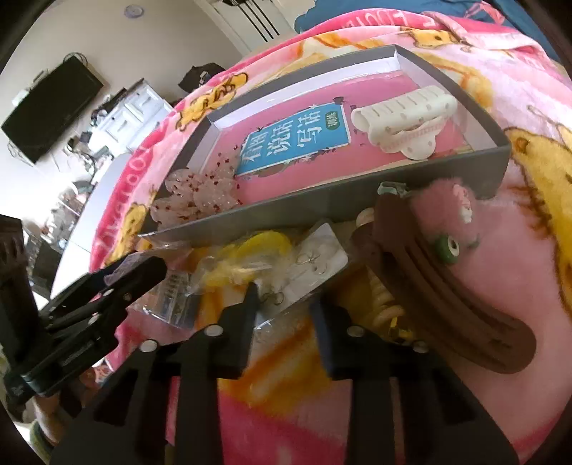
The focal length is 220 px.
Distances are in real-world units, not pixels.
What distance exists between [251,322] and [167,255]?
0.14 meters

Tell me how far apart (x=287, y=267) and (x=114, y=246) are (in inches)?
16.51

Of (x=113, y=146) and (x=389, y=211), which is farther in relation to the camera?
(x=113, y=146)

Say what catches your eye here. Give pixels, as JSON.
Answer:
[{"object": "clear earring card", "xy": [315, 265]}]

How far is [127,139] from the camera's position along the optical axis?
1014mm

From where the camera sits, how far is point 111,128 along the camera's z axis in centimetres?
90.4

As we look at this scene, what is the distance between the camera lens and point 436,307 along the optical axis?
0.07m

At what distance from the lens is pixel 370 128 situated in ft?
0.37

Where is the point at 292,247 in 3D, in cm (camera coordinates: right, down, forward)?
(0.4, 0.7, 12.4)

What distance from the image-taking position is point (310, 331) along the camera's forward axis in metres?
0.11

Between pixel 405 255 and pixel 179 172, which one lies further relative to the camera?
pixel 179 172

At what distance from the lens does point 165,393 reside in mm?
53

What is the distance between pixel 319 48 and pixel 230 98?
232 millimetres

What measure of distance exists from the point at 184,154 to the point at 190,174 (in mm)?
77

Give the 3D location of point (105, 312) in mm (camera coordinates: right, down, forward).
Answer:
(-101, 44, 88)

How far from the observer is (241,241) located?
146mm

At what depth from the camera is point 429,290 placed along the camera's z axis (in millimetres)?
71

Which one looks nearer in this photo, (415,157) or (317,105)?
(415,157)
